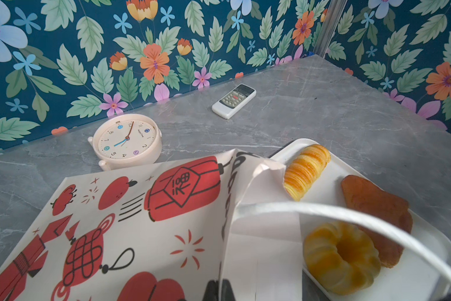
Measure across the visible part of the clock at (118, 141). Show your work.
Actual size ≈ 12.7 cm
Edges: (92, 146), (161, 135)
Size in the image = √((161 − 92)² + (146 − 135)²) = 70 px
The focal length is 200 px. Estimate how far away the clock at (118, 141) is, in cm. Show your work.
Distance from the camera = focal length × actual size / size in the image = 200 × 12.7 / 70 = 36.3 cm
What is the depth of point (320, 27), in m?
0.66
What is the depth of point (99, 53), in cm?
40.7
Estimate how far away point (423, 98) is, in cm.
54.1
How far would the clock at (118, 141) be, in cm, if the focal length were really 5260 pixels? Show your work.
Distance from the camera = focal length × actual size / size in the image = 5260 × 12.7 / 70 = 954.3 cm
